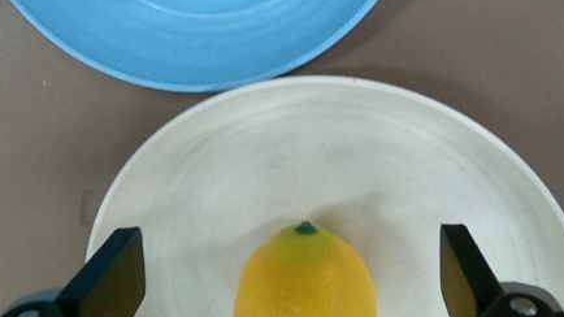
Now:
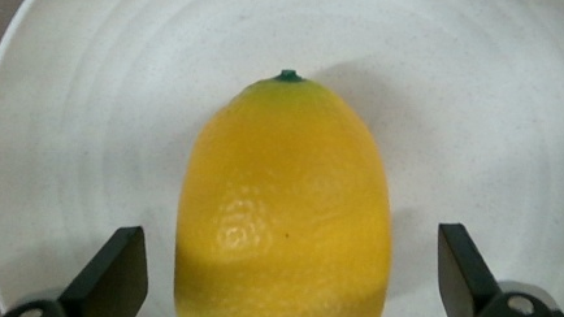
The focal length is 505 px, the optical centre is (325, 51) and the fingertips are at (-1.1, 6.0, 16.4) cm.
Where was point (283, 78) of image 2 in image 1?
[302, 231]
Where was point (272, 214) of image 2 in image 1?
out of view
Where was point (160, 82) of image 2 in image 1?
[213, 210]
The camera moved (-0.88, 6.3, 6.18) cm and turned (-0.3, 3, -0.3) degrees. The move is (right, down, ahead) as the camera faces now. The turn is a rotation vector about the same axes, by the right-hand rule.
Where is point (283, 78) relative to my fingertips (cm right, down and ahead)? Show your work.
Same point in image 1: (302, 231)
Lens distortion: small
With the camera's turn undone = (302, 231) rotated by (0.3, -3, 0.3) degrees = (275, 229)
Parallax in y = 229 − 78 = 151 px
Pixels from centre = 229 − 51 = 178 px
Depth = (focal length × move down − pixels from centre × move ahead) / parallax = (505 × 6.3 − 178 × 6.18) / 151 = (3181.5 − 1100.04) / 151 = 2081.46 / 151 = 13.8 cm
Right of the camera = (x − centre x) × depth / focal length = (283 − 325) × 13.8 / 505 = -1.1 cm
Down from the camera = (y − centre y) × depth / focal length = (78 − 51) × 13.8 / 505 = 0.7 cm
From the fingertips = (right, down, depth) − fingertips = (-1.1, 0.7, 13.8) − (-1.1, 6.0, 16.4) = (0.0, -5.3, -2.6) cm
Would closing now pinch that exact spot? no
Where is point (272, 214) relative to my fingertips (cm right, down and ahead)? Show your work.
Same point in image 1: out of view, so can't triangulate
Depth ≈ 12.1 cm
Right of the camera = (x − centre x) × depth / focal length = (272 − 325) × 12.1 / 505 = -1.3 cm
Down from the camera = (y − centre y) × depth / focal length = (214 − 51) × 12.1 / 505 = 3.9 cm
From the fingertips = (right, down, depth) − fingertips = (-1.3, 3.9, 12.1) − (-1.1, 6.0, 16.4) = (-0.2, -2.1, -4.3) cm
Would closing now pinch that exact spot? no
